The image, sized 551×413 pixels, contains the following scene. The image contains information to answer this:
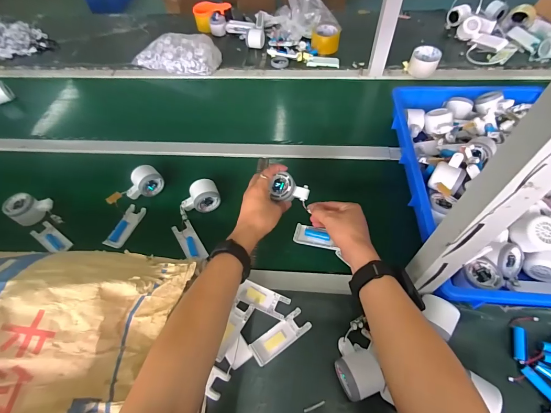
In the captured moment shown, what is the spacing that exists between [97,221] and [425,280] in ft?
2.635

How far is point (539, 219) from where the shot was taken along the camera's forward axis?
1.637ft

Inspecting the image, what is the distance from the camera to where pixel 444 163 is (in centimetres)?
59.9

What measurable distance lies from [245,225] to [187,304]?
156mm

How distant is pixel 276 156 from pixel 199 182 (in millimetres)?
230

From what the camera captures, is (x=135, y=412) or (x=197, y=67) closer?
(x=135, y=412)

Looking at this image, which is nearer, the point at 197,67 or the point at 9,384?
the point at 9,384

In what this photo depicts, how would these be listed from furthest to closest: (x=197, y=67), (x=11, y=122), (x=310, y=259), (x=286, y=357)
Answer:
1. (x=11, y=122)
2. (x=197, y=67)
3. (x=310, y=259)
4. (x=286, y=357)

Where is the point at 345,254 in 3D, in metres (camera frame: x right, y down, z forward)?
(0.109, 0.075, 0.462)

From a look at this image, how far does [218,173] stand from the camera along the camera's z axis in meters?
0.723

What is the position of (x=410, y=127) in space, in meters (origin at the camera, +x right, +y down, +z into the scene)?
(0.332, -0.194, 0.726)

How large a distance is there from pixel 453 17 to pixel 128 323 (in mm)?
1417

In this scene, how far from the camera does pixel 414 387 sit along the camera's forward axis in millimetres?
309

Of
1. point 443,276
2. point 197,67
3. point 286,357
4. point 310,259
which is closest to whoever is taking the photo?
point 443,276

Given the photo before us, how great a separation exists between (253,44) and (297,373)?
105.1cm

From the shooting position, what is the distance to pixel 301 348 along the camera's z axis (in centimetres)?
49.9

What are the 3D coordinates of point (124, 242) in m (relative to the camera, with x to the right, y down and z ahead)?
(-0.330, 0.079, 0.649)

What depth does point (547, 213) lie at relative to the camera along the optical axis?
52.0 cm

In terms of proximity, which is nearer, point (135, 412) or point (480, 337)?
point (135, 412)

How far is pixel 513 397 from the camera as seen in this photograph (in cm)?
44.7

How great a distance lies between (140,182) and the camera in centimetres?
67.6

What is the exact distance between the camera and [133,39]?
49.86 inches

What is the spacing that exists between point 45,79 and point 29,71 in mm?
95
